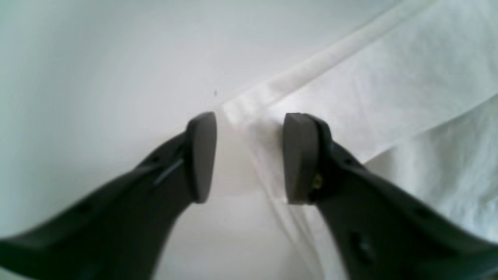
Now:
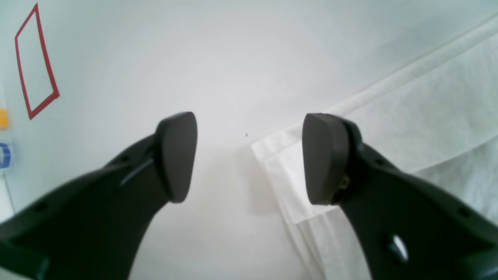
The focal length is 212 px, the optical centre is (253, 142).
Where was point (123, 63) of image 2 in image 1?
[44, 6]
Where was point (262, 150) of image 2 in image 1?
[236, 112]
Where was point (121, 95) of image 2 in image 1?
[46, 50]
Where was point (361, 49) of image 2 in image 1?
out of view
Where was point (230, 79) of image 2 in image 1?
[190, 18]
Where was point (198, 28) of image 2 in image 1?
out of view
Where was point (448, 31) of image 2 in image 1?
out of view
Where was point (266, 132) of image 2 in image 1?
[241, 87]
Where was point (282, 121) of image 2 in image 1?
[261, 72]
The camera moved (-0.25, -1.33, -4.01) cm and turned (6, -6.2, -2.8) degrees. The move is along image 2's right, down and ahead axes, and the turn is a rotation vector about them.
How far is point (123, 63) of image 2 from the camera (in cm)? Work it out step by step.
Match in image 1: (44, 6)
Lens distortion: too large to triangulate
Depth ≈ 25.3 cm
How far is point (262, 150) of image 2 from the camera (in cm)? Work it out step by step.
Match in image 1: (236, 112)
Lens distortion: small
Without the rotation = (236, 112) rotated by (-6, 6.2, 2.8) degrees = (260, 134)
Disparity in y = 134 - 150 = -16 px
Pixels from centre = 134 - 142 = -8 px
Depth = (focal length * move down - pixels from centre * move ahead) / disparity = (212 * (-1.33) - (-8) * (-4.01)) / (-16) = (-281.96 - 32.08) / (-16) = -314.04 / (-16) = 19.6 cm
